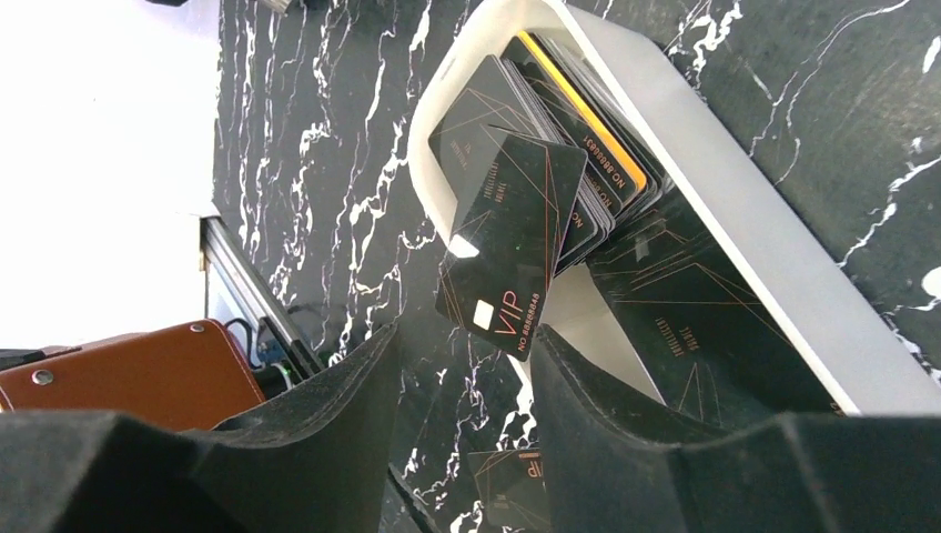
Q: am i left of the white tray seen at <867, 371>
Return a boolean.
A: True
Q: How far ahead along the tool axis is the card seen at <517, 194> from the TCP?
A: The card seen at <517, 194> is 0.062 meters ahead.
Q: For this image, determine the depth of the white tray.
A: Roughly 0.134 meters.
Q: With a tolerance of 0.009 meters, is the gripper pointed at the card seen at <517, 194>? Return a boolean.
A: False
